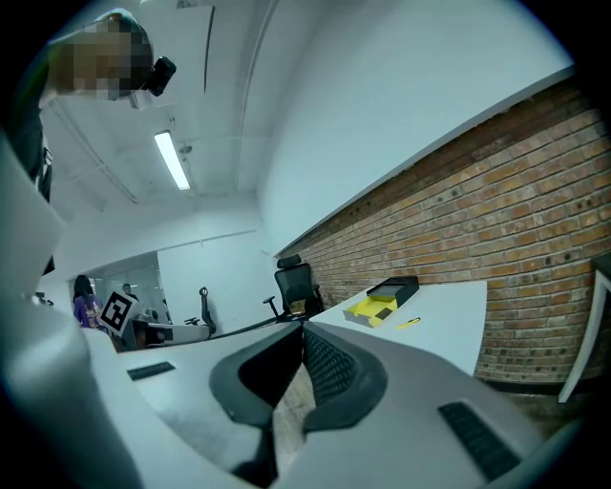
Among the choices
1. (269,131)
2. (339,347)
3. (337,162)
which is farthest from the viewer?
(269,131)

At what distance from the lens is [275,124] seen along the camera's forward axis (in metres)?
1.673

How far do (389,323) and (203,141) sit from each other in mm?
2798

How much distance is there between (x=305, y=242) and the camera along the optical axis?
6.500ft

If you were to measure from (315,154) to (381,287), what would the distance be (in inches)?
46.31

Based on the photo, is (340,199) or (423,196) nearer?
(423,196)

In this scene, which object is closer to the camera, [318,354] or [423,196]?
[318,354]

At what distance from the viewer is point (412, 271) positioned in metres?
0.770

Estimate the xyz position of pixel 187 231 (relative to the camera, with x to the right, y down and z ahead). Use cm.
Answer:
(-252.6, -35.6, 257.5)

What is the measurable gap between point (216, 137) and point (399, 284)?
8.780 feet

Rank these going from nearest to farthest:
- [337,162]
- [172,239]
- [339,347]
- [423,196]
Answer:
[339,347] → [423,196] → [337,162] → [172,239]

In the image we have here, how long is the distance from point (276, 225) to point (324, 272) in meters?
1.247

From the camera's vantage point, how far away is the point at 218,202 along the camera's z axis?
2949mm

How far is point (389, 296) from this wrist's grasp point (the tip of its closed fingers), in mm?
704

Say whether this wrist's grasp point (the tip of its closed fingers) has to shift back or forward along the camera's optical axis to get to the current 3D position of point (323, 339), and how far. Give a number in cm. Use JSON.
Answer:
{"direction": "back", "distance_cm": 2.4}

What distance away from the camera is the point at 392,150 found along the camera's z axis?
0.593 m

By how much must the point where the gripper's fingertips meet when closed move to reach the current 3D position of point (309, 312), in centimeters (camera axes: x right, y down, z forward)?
(5.2, 69.0, 147.4)

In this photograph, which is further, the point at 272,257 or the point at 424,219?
the point at 272,257

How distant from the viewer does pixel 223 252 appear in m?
2.794

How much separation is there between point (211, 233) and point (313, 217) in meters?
2.506

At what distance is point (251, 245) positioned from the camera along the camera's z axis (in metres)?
3.032

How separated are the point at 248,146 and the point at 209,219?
1.779 m

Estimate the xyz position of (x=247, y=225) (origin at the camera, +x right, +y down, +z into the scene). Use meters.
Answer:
(-1.304, -0.502, 3.092)

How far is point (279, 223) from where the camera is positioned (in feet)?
7.594

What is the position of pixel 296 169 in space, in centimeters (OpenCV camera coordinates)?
(-10.4, -86.8, 147.4)

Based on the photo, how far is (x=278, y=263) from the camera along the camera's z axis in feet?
6.459

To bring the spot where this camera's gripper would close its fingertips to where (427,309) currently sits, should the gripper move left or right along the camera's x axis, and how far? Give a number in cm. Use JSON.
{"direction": "right", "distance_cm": 51.4}
